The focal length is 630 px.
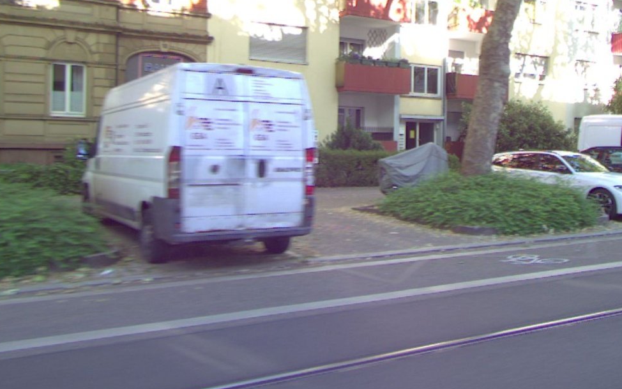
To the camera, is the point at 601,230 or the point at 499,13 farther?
the point at 499,13

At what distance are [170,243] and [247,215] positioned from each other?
1820mm

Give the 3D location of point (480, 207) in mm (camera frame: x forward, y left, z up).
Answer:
(11615, -3120, -212)

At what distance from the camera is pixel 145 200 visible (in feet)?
28.2

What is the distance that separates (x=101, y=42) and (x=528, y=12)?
2044cm

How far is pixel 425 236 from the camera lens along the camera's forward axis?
10595 millimetres

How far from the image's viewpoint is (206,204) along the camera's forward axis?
25.2 ft

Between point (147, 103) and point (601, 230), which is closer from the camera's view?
point (147, 103)

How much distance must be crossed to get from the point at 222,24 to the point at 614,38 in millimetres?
21566

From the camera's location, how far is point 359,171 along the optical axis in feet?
67.4

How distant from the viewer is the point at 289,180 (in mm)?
8276

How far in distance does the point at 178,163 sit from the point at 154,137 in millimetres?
490

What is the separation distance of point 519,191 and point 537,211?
0.76m

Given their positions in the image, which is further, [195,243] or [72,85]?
[72,85]

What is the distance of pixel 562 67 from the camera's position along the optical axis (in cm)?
3063

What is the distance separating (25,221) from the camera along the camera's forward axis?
7.56 metres

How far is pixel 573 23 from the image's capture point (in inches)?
1220

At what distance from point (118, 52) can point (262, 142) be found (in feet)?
44.4

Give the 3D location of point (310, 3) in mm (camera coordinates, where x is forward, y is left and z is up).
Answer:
(23159, 32, 6911)

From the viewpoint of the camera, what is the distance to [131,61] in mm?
20284

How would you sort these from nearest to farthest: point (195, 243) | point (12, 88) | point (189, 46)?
point (195, 243)
point (12, 88)
point (189, 46)

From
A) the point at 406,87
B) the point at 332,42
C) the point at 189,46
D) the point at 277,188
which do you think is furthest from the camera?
the point at 406,87

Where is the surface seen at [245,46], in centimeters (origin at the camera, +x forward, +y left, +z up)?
(2206, 234, 508)
